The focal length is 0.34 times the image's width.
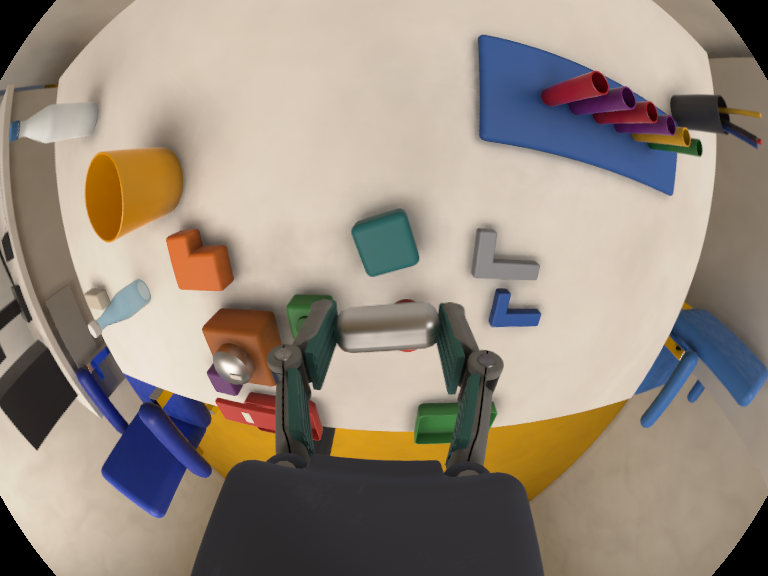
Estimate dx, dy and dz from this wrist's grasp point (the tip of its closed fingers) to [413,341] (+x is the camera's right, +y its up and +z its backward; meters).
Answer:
(0.013, -0.002, 0.010)

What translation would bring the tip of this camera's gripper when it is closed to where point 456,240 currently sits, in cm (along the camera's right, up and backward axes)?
(8.2, 7.8, -15.6)

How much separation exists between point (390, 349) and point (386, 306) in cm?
2.2

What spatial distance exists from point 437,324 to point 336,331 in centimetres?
4.9

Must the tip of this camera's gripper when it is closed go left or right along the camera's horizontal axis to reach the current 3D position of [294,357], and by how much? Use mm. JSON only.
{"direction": "left", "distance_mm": 37}

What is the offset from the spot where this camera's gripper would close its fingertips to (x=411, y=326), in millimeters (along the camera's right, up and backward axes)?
(11, 5, 13)

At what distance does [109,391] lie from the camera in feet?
2.67

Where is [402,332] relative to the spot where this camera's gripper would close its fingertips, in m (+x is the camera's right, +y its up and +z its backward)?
(0.007, 0.002, 0.012)

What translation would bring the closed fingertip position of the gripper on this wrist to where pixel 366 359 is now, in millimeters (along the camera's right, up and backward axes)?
(-27, -82, -243)

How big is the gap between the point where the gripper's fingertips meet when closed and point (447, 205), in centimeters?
19.2

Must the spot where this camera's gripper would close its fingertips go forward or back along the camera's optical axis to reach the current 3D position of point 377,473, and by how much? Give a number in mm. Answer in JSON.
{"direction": "back", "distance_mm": 85}

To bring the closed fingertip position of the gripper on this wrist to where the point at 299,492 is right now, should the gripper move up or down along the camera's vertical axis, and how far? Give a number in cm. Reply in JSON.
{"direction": "down", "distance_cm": 1.8}

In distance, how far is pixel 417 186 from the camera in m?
0.27

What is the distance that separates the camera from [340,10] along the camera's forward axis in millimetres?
170

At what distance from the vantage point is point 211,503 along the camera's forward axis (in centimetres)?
230.6

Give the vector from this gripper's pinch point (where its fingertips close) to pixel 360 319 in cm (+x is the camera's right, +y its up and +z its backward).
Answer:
(-1.3, 0.8, 0.9)

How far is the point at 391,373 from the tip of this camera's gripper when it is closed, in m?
0.28

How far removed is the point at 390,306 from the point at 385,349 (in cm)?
2.2

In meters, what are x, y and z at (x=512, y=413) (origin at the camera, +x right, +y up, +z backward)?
(0.253, -0.247, -0.435)

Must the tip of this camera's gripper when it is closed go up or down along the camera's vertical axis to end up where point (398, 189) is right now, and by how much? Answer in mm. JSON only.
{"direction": "up", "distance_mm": 129}
